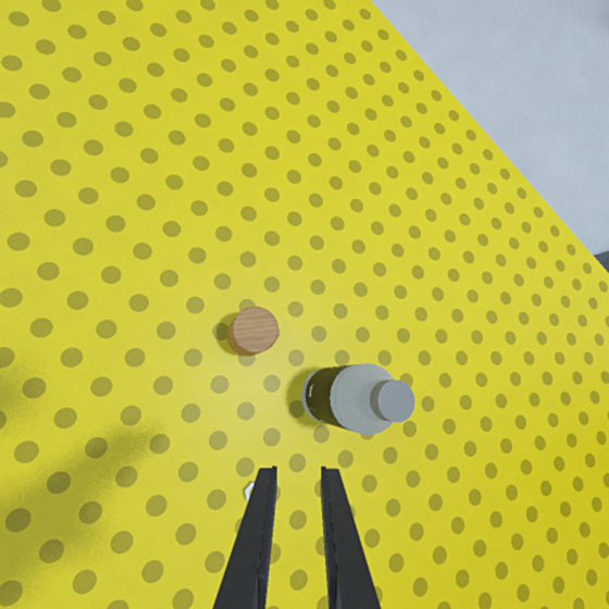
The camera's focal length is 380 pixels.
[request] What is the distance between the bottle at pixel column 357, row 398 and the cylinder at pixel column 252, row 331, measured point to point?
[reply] about 4.5 inches
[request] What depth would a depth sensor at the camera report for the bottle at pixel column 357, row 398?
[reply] about 11.5 inches
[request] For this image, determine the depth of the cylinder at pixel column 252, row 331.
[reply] about 13.7 inches
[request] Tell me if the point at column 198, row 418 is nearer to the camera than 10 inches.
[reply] no
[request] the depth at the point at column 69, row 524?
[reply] about 12.6 inches
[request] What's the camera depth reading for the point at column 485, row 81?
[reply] about 59.1 inches
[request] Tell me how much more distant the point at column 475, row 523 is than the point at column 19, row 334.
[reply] about 3.7 inches
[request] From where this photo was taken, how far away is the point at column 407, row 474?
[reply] about 16.5 inches
